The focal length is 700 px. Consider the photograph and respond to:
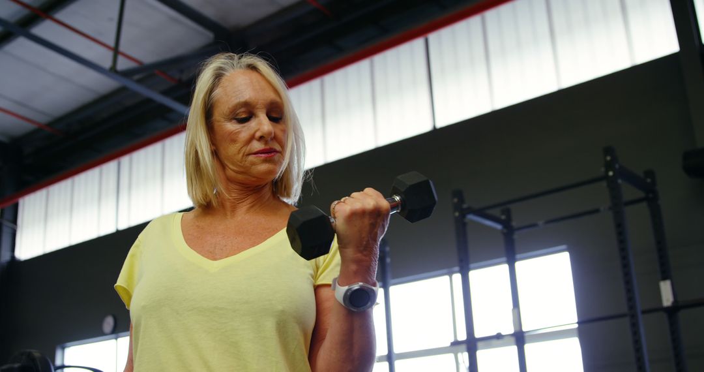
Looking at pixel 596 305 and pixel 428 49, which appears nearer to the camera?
pixel 596 305

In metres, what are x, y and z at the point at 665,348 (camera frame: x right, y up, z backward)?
(1.94, -1.00, -4.32)

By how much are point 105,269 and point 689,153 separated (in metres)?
6.10

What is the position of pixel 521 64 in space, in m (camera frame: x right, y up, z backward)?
(1.35, 0.97, -5.58)

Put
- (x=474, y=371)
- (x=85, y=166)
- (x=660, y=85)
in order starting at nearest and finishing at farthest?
(x=474, y=371)
(x=660, y=85)
(x=85, y=166)

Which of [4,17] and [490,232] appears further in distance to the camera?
[4,17]

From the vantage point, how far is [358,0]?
260 inches

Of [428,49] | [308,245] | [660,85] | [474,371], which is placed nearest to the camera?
[308,245]

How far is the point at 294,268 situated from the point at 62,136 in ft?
28.9

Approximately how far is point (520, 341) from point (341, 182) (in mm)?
2647

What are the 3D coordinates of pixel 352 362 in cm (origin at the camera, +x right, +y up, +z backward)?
(0, -26, -103)

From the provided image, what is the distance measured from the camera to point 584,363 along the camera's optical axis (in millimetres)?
4680

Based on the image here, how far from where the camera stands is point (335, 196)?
6398 mm

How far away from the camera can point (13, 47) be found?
718cm

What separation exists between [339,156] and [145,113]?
3078mm

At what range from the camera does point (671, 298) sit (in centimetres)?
374

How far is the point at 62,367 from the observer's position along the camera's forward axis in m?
2.92

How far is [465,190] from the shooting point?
221 inches

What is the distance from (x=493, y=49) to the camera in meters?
5.77

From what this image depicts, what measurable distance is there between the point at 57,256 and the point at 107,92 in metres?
2.08

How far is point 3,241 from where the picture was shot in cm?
902

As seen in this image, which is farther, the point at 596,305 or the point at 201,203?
the point at 596,305

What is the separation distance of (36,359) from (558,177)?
3824 millimetres
